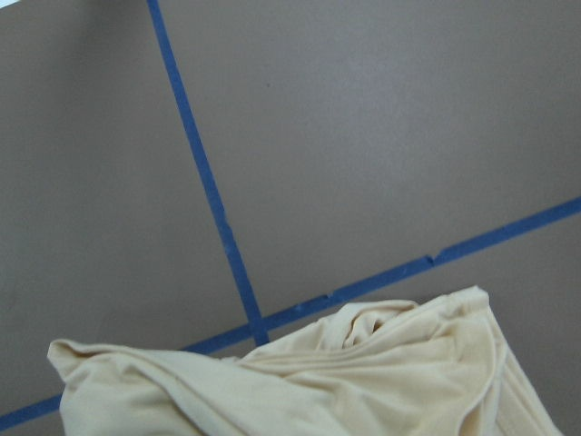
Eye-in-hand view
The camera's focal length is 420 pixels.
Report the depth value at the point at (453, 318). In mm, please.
The camera is 271 millimeters from the point at (453, 318).

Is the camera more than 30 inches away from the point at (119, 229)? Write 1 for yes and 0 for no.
0

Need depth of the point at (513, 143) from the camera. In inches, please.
That's 12.1 inches.

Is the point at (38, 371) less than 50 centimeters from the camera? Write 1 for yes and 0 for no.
1

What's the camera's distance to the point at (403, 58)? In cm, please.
34.5 centimeters from the camera.

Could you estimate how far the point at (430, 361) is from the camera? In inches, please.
I'd estimate 10.6 inches.

